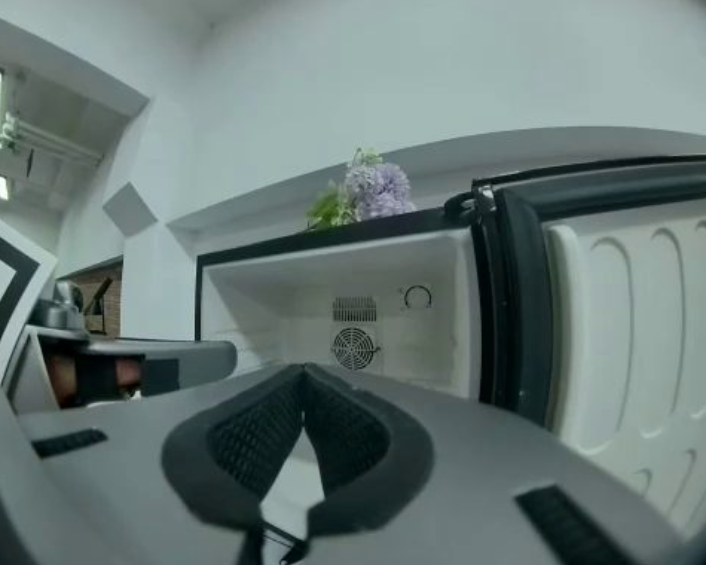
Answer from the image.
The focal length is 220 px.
**Which one is more in the foreground, pixel (342, 344) or pixel (146, 168)?**
pixel (342, 344)

**If I'm looking through this camera, how far away is pixel (185, 375) (inches)? A rough figure will do.**
4 inches

**Where along the depth axis is pixel (234, 149), counting from the camera (inches)? A rough figure will do.**
23 inches

**Camera-to-pixel (290, 262) range (inches)? A rough figure will do.**
10 inches

